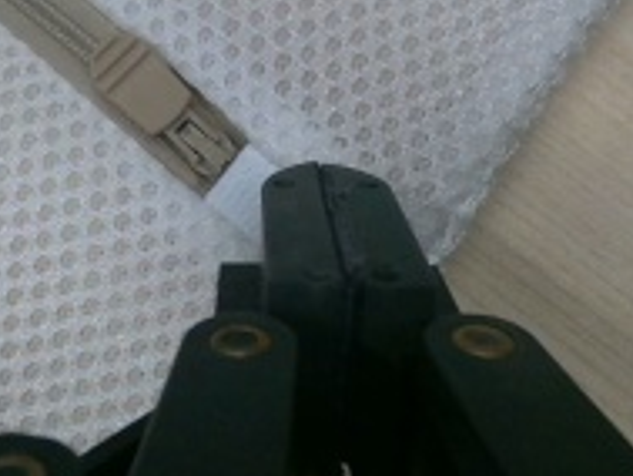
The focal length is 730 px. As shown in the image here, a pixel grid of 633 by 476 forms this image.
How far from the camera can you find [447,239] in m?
0.12

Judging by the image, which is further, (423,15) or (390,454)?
(423,15)

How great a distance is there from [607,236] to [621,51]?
30mm

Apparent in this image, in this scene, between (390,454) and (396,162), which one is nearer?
(390,454)

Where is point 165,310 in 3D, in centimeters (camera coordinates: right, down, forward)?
(-2.2, 1.1, 10.7)

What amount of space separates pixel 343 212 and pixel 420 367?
0.02m

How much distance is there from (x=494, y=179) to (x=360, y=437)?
5.7cm

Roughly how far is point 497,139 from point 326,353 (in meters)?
0.06

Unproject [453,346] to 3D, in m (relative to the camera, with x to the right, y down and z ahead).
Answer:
(0.012, 0.009, 0.065)

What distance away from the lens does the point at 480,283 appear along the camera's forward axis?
11.6cm

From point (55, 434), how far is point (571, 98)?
9.4cm

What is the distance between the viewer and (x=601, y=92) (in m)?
0.12

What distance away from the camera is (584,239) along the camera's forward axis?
11.6 centimetres

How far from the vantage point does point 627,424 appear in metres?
0.11

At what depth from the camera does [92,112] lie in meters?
0.12

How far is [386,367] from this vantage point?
0.07 metres

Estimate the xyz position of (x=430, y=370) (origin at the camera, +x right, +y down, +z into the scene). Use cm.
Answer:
(1.0, 1.1, 6.5)

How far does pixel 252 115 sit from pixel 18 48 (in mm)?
45

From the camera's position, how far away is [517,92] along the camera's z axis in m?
0.12

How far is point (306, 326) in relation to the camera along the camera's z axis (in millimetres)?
70

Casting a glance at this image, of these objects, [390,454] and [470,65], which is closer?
[390,454]
